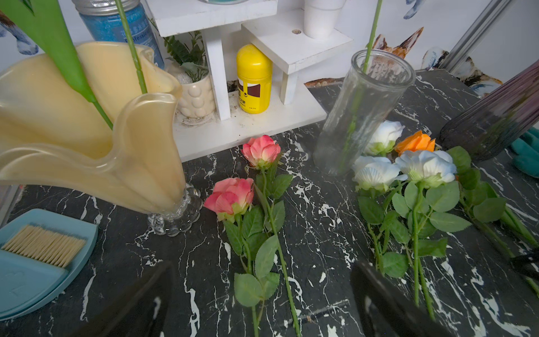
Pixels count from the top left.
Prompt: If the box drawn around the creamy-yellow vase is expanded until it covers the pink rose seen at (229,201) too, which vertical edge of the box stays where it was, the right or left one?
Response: left

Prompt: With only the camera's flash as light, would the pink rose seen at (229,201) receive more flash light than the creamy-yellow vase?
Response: no

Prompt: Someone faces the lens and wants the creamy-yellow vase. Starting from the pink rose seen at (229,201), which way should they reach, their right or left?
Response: right

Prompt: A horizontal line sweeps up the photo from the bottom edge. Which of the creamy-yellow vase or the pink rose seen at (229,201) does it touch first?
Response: the pink rose

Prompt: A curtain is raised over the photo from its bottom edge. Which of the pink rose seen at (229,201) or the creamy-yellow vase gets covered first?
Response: the pink rose

